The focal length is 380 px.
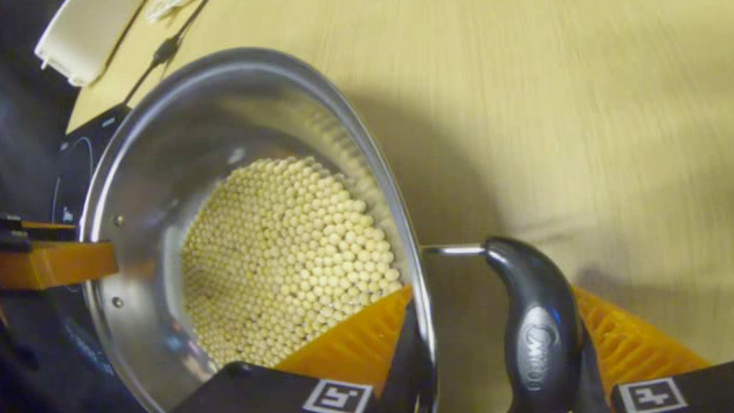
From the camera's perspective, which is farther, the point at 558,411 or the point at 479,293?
the point at 479,293

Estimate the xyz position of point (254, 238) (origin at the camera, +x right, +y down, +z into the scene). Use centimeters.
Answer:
(-7.3, 2.5, 23.4)

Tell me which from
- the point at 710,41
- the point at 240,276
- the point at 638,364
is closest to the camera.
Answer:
the point at 638,364

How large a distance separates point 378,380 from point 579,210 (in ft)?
0.403

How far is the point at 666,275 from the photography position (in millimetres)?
124

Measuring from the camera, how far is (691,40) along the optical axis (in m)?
0.127

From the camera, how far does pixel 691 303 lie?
11.5cm

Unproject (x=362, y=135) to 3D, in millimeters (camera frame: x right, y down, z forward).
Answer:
(-2, -28, 128)

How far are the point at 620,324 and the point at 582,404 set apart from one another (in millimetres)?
39

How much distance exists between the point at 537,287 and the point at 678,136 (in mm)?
118

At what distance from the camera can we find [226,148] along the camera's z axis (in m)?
0.238

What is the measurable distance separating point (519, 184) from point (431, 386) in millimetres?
115

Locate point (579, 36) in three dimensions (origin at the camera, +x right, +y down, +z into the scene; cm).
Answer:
(11.5, -10.7, 16.4)

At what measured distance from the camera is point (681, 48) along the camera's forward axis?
0.130 m

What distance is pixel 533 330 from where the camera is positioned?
9.7cm

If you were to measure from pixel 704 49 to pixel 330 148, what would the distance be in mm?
216

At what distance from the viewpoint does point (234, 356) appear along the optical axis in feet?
0.738

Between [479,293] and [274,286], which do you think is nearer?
[479,293]

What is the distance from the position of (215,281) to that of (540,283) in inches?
8.49

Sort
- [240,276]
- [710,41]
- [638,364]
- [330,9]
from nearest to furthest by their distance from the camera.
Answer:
[638,364] → [710,41] → [240,276] → [330,9]

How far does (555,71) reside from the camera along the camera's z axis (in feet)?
0.552

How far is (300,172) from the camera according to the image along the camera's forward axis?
217 millimetres

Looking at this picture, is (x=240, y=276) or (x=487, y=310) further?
(x=240, y=276)
